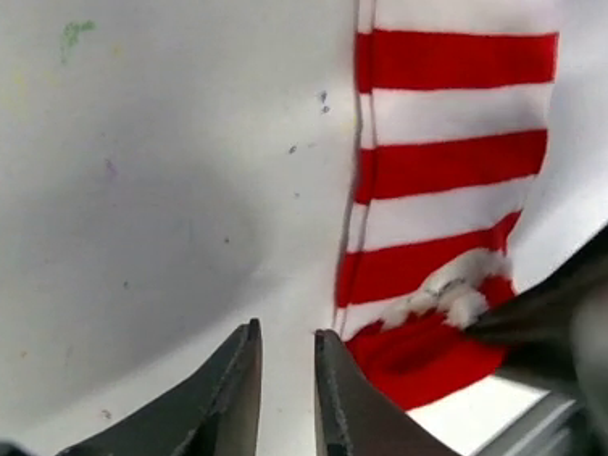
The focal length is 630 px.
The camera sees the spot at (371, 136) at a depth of 19.0 centimetres.
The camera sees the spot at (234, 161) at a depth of 16.6 centimetres.
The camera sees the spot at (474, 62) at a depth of 20.2 centimetres.
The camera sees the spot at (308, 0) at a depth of 16.7 centimetres.
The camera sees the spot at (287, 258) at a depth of 18.6 centimetres.
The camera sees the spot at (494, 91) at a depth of 21.0 centimetres.
